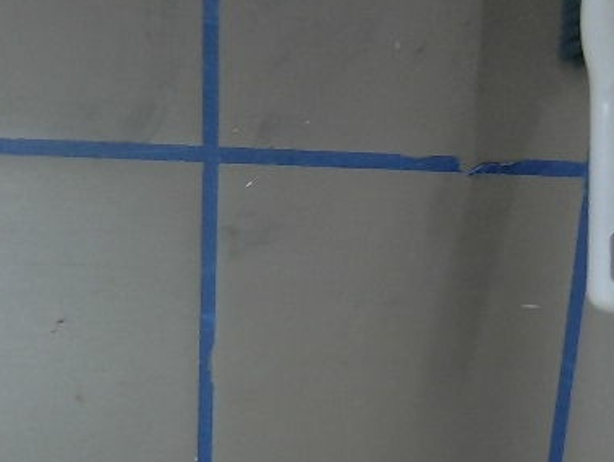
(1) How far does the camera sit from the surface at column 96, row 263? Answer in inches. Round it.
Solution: 18 inches from the camera.
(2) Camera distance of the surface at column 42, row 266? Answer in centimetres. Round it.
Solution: I'd estimate 47 centimetres.
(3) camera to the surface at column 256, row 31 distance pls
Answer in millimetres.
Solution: It's 449 millimetres away.
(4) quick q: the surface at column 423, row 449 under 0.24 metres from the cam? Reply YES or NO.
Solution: NO.
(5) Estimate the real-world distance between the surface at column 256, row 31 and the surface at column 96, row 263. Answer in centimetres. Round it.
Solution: Straight line: 17 centimetres.
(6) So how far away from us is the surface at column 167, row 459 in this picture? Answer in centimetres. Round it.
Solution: Approximately 49 centimetres.
